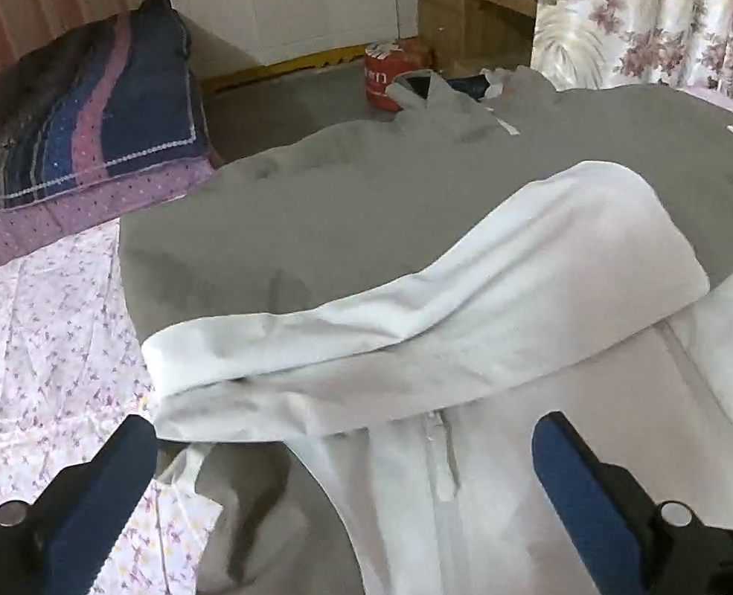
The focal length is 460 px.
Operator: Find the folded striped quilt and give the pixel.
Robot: (96,127)
